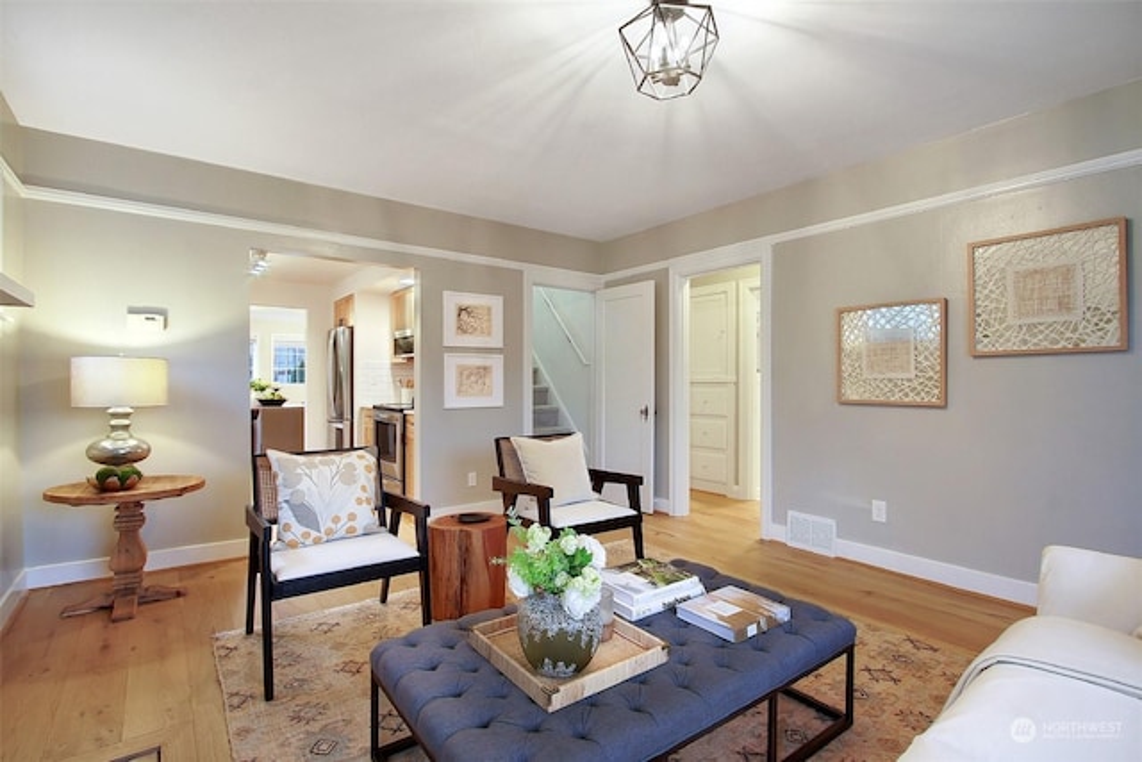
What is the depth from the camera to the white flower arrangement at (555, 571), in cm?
138.5
